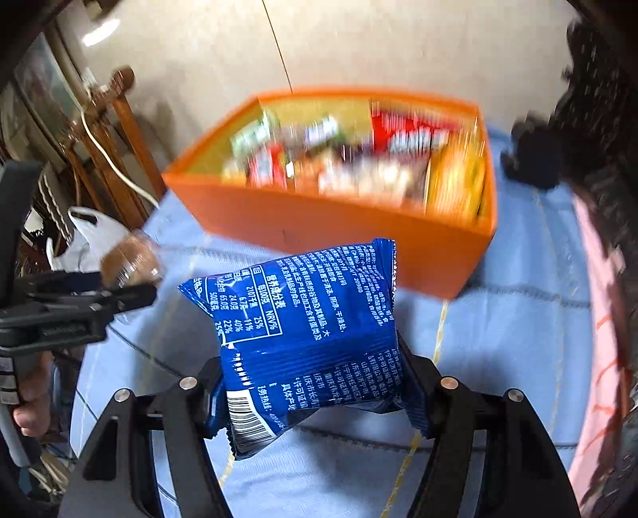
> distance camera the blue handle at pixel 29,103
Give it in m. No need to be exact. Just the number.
Not in this picture
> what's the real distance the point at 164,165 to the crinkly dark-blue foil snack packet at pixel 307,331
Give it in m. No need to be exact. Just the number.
0.85
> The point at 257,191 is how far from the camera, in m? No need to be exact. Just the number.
0.20
